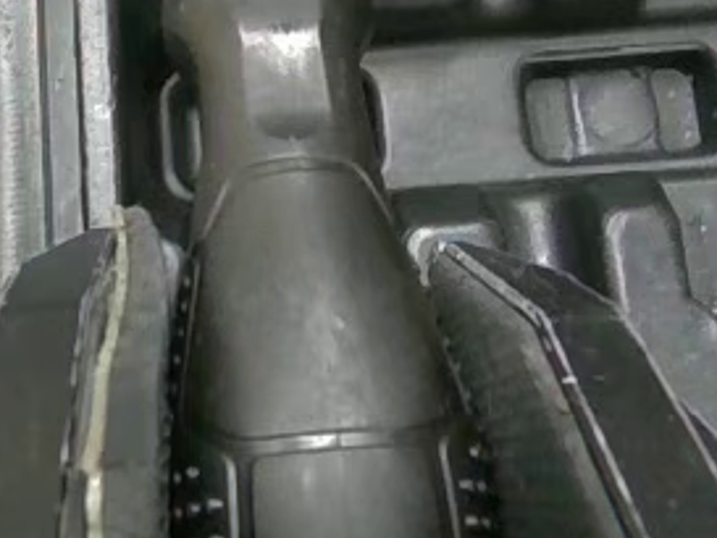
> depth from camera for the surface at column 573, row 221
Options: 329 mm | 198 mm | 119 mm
119 mm
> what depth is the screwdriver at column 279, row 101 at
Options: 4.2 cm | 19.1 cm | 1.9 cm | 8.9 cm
8.9 cm
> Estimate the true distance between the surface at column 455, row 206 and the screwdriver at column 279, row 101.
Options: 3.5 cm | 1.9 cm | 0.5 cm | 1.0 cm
3.5 cm
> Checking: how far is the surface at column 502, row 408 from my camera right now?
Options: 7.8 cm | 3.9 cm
7.8 cm
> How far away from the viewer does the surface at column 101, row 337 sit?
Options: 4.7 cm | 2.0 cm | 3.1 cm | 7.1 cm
7.1 cm
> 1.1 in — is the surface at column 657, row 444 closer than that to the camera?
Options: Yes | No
No
